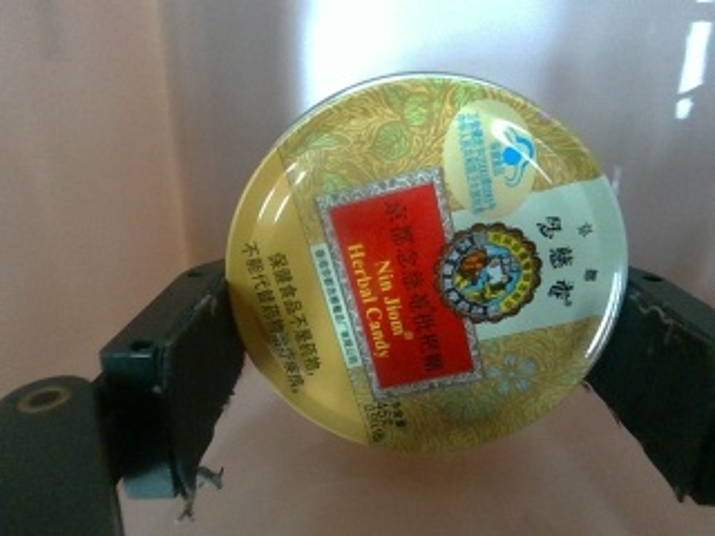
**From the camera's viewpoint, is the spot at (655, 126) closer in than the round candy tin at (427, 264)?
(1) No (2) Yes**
1

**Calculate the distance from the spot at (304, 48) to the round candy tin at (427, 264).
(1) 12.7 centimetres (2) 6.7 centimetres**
2

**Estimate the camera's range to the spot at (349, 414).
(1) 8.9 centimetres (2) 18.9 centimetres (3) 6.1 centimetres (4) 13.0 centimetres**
1

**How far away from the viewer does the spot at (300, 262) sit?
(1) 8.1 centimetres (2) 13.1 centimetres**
1

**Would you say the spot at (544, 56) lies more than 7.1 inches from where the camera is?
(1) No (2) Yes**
1

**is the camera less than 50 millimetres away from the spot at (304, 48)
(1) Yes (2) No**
2

